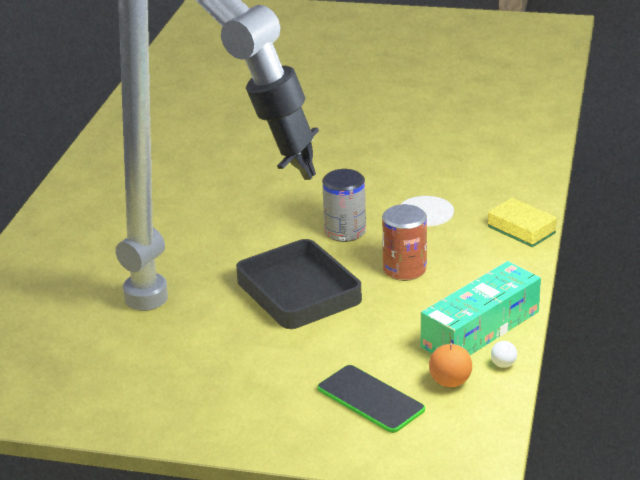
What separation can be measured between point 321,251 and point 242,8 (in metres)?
0.61

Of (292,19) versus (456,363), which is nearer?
(456,363)

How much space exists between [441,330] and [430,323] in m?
0.02

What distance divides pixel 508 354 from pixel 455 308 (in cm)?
11.0

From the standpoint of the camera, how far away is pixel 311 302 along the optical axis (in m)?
2.28

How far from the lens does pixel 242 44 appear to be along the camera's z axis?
183.2cm

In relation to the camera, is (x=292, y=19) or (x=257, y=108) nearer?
(x=257, y=108)

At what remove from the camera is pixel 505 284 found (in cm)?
218.6

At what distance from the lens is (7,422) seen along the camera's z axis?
2.05 metres

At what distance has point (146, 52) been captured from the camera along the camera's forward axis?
2037mm

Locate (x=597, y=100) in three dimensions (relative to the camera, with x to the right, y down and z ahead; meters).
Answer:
(0.855, -0.430, 4.287)

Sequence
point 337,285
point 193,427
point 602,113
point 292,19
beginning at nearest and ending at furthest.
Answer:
point 193,427 → point 337,285 → point 292,19 → point 602,113

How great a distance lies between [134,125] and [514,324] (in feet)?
2.20

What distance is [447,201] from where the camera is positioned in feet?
8.31

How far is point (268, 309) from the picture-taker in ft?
7.39

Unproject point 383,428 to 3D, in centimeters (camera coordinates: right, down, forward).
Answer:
(9.1, 27.1, 200.1)

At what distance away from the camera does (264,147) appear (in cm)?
274.3
